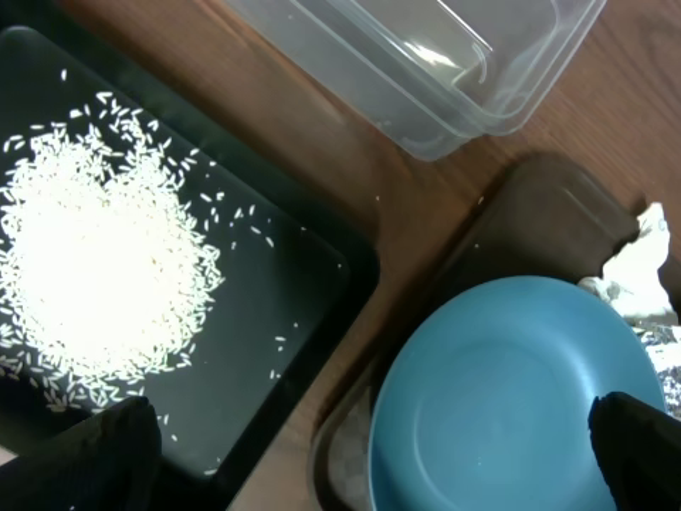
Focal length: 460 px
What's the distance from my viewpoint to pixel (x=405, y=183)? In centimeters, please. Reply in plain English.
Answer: Along the camera's viewing axis, pixel (x=405, y=183) is 31.7 centimeters out.
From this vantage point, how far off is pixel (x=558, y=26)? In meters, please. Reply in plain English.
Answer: The distance between the lens and pixel (x=558, y=26) is 0.270 meters.
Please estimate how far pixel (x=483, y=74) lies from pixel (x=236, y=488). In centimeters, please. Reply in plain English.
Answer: Measured in 3D, the distance from pixel (x=483, y=74) to pixel (x=236, y=488) is 32.2 centimeters.
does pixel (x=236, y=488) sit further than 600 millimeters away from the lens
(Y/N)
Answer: N
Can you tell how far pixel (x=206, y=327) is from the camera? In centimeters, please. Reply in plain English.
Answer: In this image, the depth of pixel (x=206, y=327) is roughly 27.9 centimeters.
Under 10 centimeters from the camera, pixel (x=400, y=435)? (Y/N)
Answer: N
